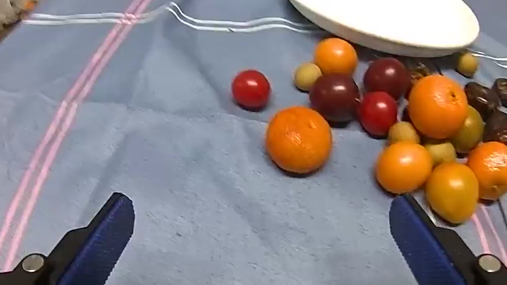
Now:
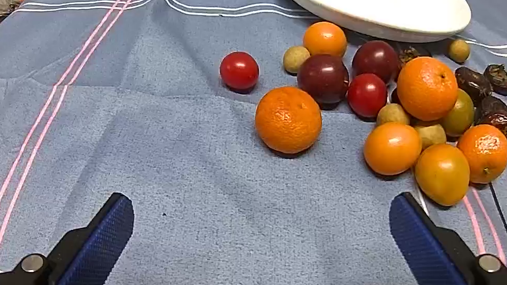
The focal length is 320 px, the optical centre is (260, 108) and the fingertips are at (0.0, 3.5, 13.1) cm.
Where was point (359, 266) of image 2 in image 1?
[371, 284]
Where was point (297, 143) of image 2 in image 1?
[308, 162]
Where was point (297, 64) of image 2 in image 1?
[308, 82]
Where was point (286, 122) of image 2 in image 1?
[296, 142]
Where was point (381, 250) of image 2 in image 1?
[391, 268]
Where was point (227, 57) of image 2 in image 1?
[239, 75]
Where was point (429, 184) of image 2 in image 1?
[440, 201]
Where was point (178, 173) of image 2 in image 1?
[191, 193]
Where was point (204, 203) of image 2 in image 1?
[217, 223]
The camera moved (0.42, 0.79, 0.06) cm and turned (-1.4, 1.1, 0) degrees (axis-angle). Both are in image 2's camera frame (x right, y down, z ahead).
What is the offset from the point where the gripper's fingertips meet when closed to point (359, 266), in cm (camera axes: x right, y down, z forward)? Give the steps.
Match in image 1: (371, 284)
Lens distortion: too large to triangulate
Depth ≈ 15.6 cm
Right of the camera ≈ 5.5 cm
Down from the camera ≈ 8.8 cm
Offset = (right, down, depth) − fingertips = (5.5, 8.8, 15.6) − (0.0, 3.5, 13.1) = (5.5, 5.3, 2.5) cm
Between the fingers? no
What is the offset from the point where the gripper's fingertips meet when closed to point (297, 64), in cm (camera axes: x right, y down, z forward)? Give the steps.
Match in image 1: (308, 82)
Lens distortion: small
Without the rotation = (308, 82) rotated by (1.4, -1.1, 0) degrees = (302, 74)
Shift in y = 74 − 64 = 10 px
Pixels from centre = 74 − 108 = -34 px
Depth = (focal length × move down − pixels from centre × move ahead) ÷ shift = (320 × 0.79 − (-34) × 0.06) ÷ 10 = (252.8 − (-2.04)) ÷ 10 = 254.84 ÷ 10 = 25.5 cm
Right of the camera = (x − centre x) × depth ÷ focal length = (297 − 260) × 25.5 ÷ 320 = 2.9 cm
Down from the camera = (y − centre y) × depth ÷ focal length = (64 − 108) × 25.5 ÷ 320 = -3.5 cm
Offset = (right, down, depth) − fingertips = (2.9, -3.5, 25.5) − (0.0, 3.5, 13.1) = (2.9, -7.0, 12.4) cm
Between the fingers? no
